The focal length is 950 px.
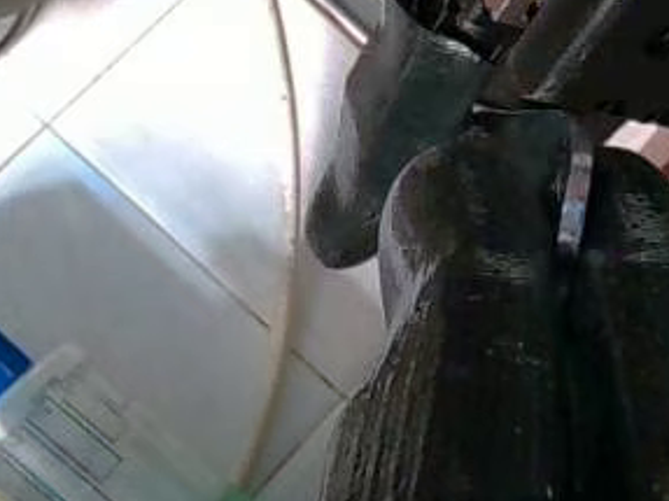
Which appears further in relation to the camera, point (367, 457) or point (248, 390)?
point (248, 390)

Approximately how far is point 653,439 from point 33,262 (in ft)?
1.804

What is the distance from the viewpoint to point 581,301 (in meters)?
0.072

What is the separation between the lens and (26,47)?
575 mm

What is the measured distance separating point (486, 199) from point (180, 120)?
516 mm

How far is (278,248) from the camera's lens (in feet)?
1.896

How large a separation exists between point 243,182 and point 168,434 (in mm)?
200

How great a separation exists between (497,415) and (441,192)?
2.6cm

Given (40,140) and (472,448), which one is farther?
(40,140)

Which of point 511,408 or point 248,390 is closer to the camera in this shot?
point 511,408

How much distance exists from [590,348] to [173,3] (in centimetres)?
54.7

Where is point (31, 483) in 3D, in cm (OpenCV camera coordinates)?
(-11.3, 8.7, 39.1)

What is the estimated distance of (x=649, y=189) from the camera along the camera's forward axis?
0.084m

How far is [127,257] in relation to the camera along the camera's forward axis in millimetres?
576

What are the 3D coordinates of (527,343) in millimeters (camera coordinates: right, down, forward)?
(13, 6, 64)

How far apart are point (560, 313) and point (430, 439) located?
0.057 ft

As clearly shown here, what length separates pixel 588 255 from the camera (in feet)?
0.245

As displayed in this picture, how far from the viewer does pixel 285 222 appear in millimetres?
578

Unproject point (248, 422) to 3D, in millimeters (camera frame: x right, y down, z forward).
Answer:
(-48, 99, 576)

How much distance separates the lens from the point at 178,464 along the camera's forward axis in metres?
0.407

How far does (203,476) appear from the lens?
16.15 inches
